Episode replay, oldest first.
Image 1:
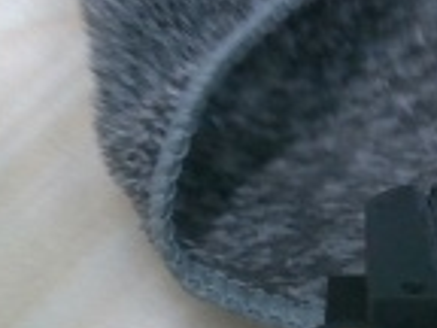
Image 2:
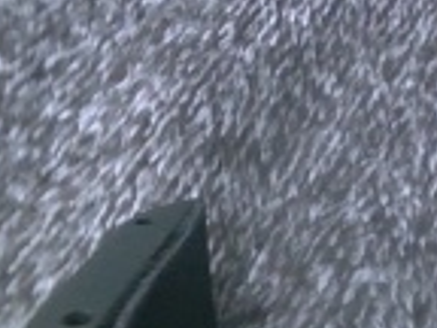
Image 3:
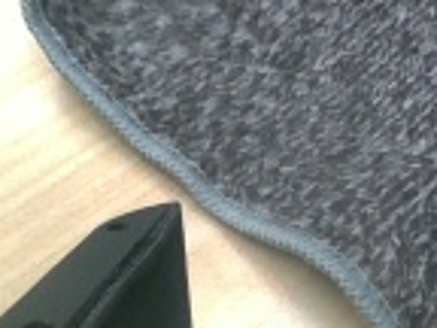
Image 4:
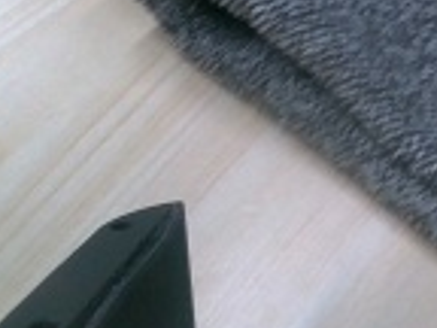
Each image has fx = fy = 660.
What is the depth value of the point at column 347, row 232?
15.8 centimetres
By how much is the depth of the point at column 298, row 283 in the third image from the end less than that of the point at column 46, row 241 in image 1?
4.4 centimetres
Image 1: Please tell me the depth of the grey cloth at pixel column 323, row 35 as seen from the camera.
14.7 centimetres
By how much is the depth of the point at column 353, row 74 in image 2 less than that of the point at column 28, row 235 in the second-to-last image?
2.8 centimetres
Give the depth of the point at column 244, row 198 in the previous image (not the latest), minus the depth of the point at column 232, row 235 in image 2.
4.2 centimetres
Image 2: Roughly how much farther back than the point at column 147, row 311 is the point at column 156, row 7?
6.5 centimetres
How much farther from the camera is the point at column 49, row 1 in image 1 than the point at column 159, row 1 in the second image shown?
3.5 centimetres
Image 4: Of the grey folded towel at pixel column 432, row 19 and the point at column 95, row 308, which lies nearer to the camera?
the point at column 95, row 308
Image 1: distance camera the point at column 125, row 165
11.7 centimetres
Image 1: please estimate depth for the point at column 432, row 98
14.0 centimetres
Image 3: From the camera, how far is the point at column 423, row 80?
15.7 centimetres
